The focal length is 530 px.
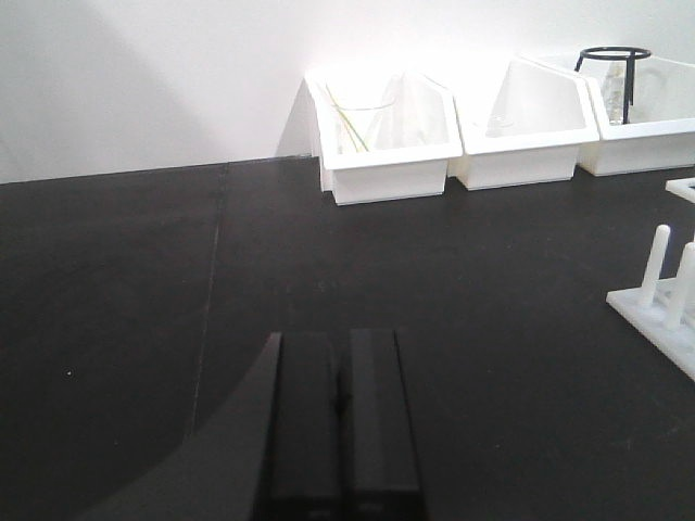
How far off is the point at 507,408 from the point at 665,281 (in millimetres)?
196

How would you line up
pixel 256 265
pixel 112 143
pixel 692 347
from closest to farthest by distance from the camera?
pixel 692 347, pixel 256 265, pixel 112 143

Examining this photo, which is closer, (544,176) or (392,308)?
(392,308)

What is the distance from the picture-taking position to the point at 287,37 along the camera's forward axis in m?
0.740

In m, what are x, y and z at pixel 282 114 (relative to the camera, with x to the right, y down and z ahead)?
(-0.077, -0.181, 0.787)

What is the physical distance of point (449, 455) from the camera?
7.9 centimetres

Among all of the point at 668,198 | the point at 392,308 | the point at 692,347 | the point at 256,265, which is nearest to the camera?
the point at 692,347

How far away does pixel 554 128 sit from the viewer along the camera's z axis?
0.673 metres

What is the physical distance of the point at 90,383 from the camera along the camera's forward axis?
38.2cm

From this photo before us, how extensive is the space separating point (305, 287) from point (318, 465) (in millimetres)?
398

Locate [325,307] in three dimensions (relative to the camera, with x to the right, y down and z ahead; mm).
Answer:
(-8, 59, 446)

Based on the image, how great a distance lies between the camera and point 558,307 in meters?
0.426

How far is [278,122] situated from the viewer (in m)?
0.792

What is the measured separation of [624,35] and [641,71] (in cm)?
9.6

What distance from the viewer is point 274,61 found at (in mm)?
752

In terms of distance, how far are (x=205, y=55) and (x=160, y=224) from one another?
0.264 meters

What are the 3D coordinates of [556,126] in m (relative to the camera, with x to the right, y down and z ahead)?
(0.274, -0.138, 0.667)

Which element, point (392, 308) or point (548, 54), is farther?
point (548, 54)

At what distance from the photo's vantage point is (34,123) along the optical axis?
74.6 centimetres

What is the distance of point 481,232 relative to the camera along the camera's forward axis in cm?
54.6

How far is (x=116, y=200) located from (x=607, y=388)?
0.589m

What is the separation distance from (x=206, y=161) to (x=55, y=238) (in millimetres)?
261

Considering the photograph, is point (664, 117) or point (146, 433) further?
point (664, 117)
